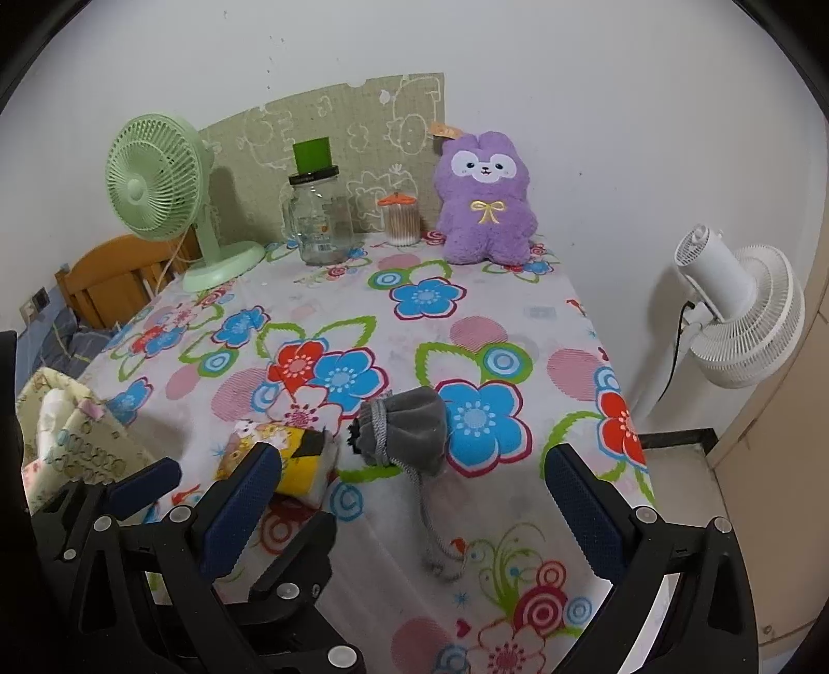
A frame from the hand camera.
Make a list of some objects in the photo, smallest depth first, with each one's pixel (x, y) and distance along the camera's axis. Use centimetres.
gray drawstring pouch: [407, 430], 17.5 cm
yellow patterned pouch: [308, 456], 17.6 cm
purple plush toy: [482, 182], 36.7 cm
glass jar: [317, 214], 39.7 cm
cotton swab container: [400, 216], 44.4 cm

